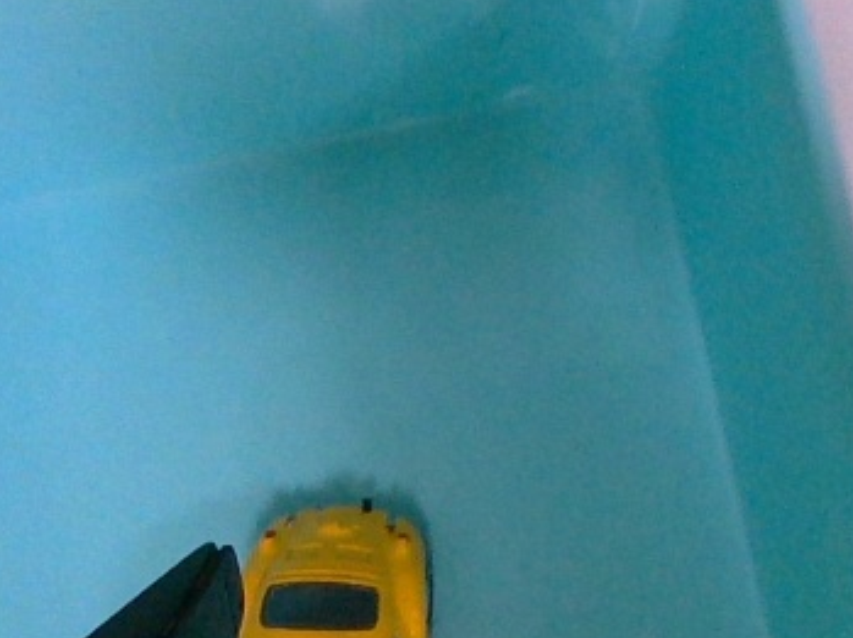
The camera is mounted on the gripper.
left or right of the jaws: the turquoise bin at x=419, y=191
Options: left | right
left
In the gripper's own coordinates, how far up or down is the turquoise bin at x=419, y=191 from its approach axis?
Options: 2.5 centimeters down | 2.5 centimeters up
2.5 centimeters down
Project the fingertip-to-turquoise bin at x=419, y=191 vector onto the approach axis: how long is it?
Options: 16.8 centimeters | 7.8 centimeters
16.8 centimeters
